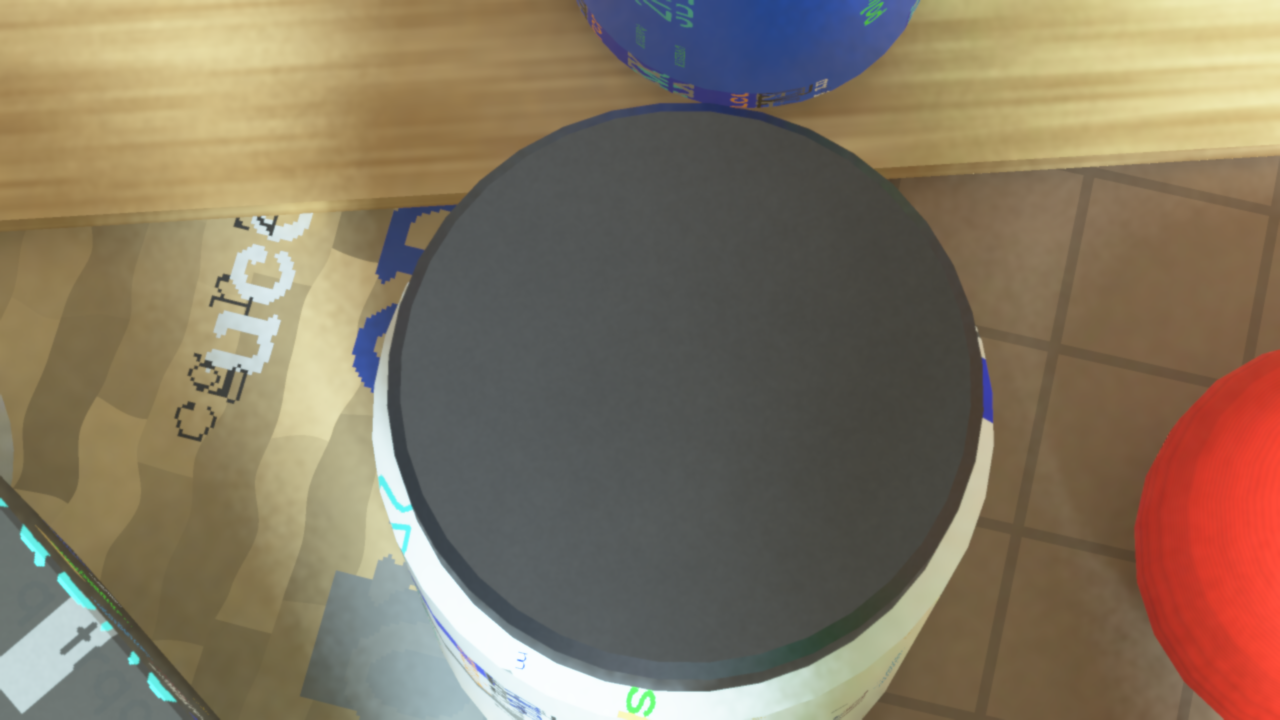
Input: How far are point (308, 63) and point (682, 384) from each other, in centimetres? Reply in plain English.
Output: They're about 16 cm apart.
Input: How far does the camera sit from the jar at (682, 424), in centimetres? Reply in plain English.
Output: The jar at (682, 424) sits about 38 cm away.
Input: How far does point (308, 63) lie from the point of view of this shot, in centimetres? Reply in plain English.
Output: The camera is 51 cm from point (308, 63).
Input: Which lies at a shorter distance from the camera: point (868, 177) or point (1199, 660)? Reply in plain English.
Output: The closer one is point (868, 177).
Input: From this vantage point, how far off is point (682, 384), in centimetres? Reply in plain English.
Output: Approximately 38 cm.
Input: What's the camera depth reading for point (145, 329), in centimetres? Reply in plain English.
Output: 51 cm or so.
Input: distance from camera to point (821, 32), in centimetres? Reply in plain English.
Output: Estimated at 48 cm.
Input: How distant is point (868, 177) from the jar at (682, 424), in centimetres? Reply in plain English.
Output: It's about 4 cm.
